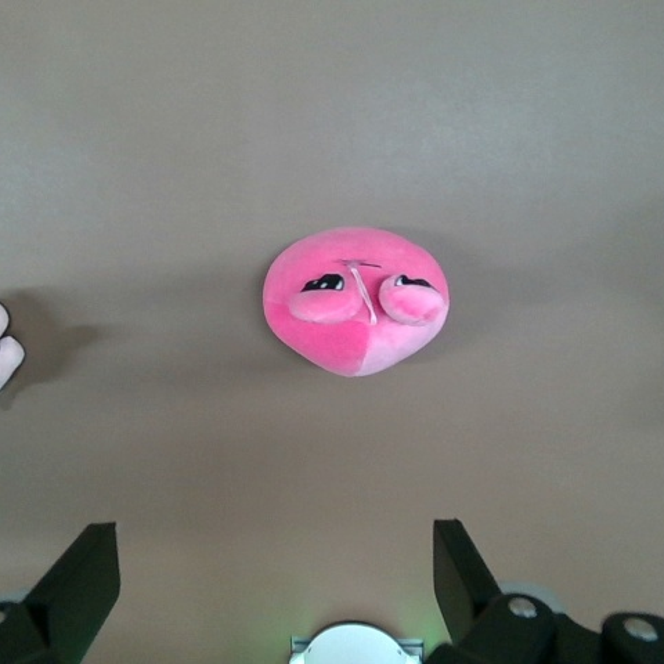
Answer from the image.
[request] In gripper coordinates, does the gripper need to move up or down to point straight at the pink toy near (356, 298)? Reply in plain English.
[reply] In the tool frame, the vertical direction toward the pink toy near (356, 298) is up.
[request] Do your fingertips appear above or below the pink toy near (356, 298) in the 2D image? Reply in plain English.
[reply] The fingertips appear below the pink toy near (356, 298) in the 2D image.
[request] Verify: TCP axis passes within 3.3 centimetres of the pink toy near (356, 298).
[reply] no
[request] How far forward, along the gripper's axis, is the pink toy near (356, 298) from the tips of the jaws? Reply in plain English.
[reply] The along-axis distance from the fingertips to the pink toy near (356, 298) works out to 27.7 centimetres.
